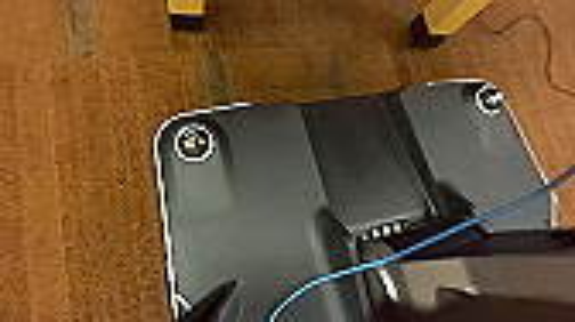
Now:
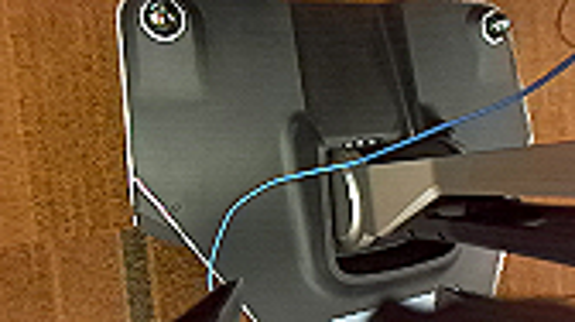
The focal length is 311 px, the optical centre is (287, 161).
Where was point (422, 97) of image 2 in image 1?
[437, 176]
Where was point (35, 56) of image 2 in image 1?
[77, 176]
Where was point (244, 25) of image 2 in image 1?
[264, 136]
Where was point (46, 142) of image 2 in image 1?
[84, 255]
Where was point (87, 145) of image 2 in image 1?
[122, 253]
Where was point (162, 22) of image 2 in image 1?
[193, 146]
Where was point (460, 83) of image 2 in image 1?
[469, 156]
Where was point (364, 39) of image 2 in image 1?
[371, 128]
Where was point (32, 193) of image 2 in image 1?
[70, 310]
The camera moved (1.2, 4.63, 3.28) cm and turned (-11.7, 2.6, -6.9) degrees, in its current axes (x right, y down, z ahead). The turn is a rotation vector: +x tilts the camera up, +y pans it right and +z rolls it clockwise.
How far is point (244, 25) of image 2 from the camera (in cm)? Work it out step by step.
Match in image 1: (264, 136)
Lens distortion: small
With the camera's turn undone = (264, 136) rotated by (11.7, -2.6, 6.9) degrees = (256, 66)
Shift in y = 66 − 25 = 41 px
Pixels from centre = 66 − 161 = -95 px
Depth = (focal length × move down − pixels from centre × move ahead) ÷ shift = (311 × 4.63 − (-95) × 3.28) ÷ 41 = (1439.93 − (-311.6)) ÷ 41 = 1751.53 ÷ 41 = 42.7 cm
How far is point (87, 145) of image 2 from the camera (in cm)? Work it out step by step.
Match in image 1: (122, 253)
Lens distortion: small
With the camera's turn undone = (122, 253) rotated by (11.7, -2.6, 6.9) degrees = (103, 168)
Shift in y = 168 − 145 = 23 px
Pixels from centre = 168 − 161 = 7 px
Depth = (focal length × move down − pixels from centre × move ahead) ÷ shift = (311 × 4.63 − 7 × 3.28) ÷ 23 = (1439.93 − 22.96) ÷ 23 = 1416.97 ÷ 23 = 61.6 cm
